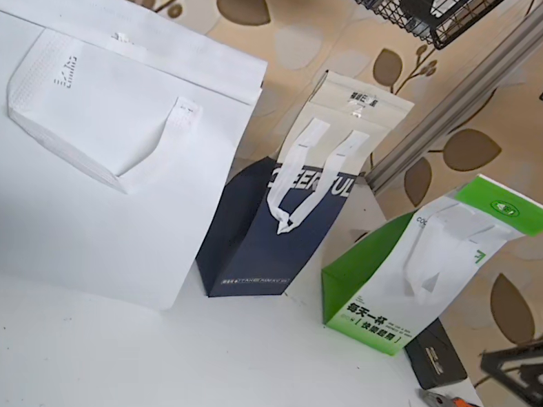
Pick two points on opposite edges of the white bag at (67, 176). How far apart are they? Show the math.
Actual size ≈ 25.4 cm
Endpoints: (29, 277), (134, 4)
Size in the image = √((134 - 29)² + (277 - 4)²) = 292 px
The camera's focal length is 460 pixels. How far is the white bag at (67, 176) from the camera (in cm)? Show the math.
Distance from the camera = focal length × actual size / size in the image = 460 × 25.4 / 292 = 40.0 cm
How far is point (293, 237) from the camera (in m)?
0.531
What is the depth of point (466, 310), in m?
0.819
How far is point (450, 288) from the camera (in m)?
0.582
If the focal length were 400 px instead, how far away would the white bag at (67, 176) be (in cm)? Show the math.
Distance from the camera = focal length × actual size / size in the image = 400 × 25.4 / 292 = 34.8 cm
